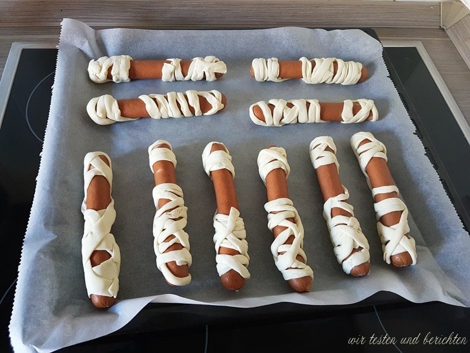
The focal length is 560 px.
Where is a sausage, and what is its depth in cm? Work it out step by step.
Location: (99, 236)
Edge pixels: (96, 153), (102, 307)
Size in the image = √((102 - 96)² + (307 - 153)²) = 154 px
True size ≈ 16.5 cm
Depth = focal length · true size / size in the image = 560 · 16.5 / 154 = 60.0 cm
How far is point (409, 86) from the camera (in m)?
0.809
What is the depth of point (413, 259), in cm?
62.9
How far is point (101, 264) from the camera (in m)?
0.583
